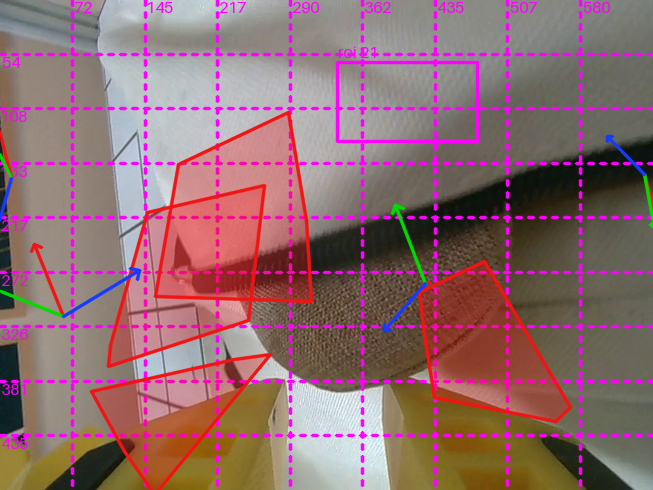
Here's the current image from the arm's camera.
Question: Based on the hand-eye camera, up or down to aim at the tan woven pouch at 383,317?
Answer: Up.

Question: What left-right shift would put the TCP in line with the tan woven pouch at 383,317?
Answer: Right 0.8 cm.

